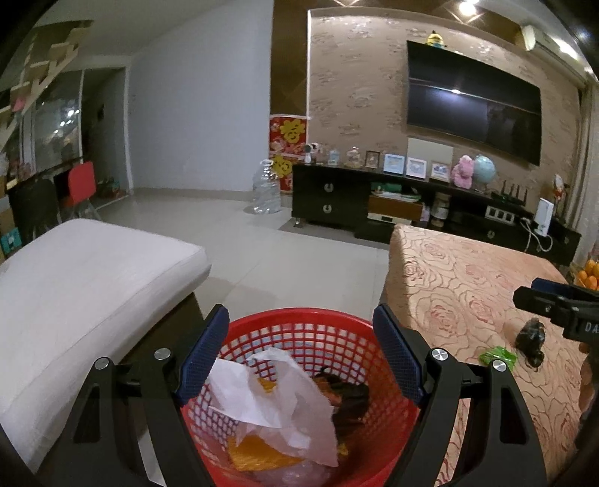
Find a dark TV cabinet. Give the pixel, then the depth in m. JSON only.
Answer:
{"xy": [344, 198], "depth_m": 1.424}

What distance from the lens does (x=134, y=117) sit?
221.4 cm

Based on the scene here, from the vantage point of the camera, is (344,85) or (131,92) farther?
(131,92)

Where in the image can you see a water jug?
[265, 191]

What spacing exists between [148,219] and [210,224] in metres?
0.73

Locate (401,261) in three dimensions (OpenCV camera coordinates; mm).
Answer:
(227, 27, 483)

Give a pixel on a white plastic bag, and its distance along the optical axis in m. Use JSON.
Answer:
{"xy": [277, 404], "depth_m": 0.180}

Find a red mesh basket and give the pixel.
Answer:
(299, 330)

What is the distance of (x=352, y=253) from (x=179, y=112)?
2.35m

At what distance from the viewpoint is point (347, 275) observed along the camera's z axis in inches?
44.59

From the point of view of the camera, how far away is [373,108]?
1.47 m

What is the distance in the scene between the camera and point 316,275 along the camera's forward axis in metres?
1.13

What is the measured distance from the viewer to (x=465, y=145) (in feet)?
4.26

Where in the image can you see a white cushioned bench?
(82, 277)

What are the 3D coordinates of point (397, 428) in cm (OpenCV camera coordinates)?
(8.5, 15.6, 14.3)

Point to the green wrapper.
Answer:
[498,355]

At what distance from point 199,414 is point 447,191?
59.37 inches

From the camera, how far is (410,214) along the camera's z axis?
1354mm

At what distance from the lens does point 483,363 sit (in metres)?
0.22

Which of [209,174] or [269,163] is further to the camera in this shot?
[209,174]

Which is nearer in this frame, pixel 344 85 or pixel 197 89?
pixel 344 85

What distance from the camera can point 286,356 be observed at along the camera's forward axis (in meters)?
0.19

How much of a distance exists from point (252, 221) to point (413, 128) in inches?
56.57
